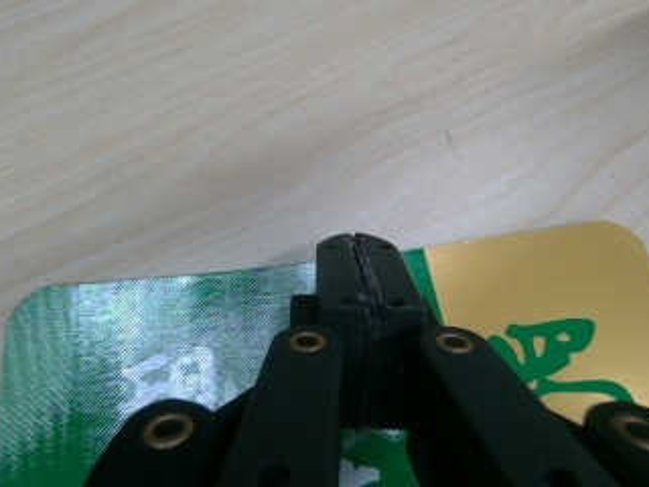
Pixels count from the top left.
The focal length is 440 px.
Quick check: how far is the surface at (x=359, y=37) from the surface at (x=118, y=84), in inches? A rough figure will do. 3 inches
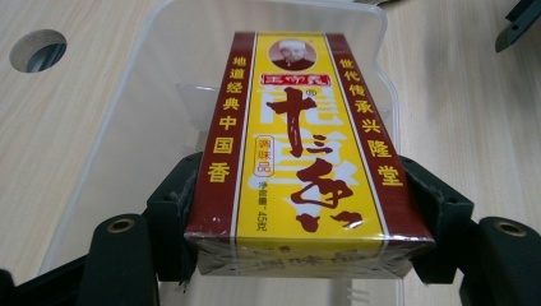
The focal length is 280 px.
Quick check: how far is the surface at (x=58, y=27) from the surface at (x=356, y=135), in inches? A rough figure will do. 12 inches
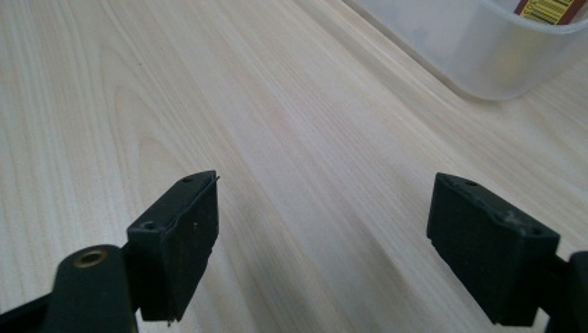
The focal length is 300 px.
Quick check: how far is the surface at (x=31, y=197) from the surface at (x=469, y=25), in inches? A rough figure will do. 8 inches
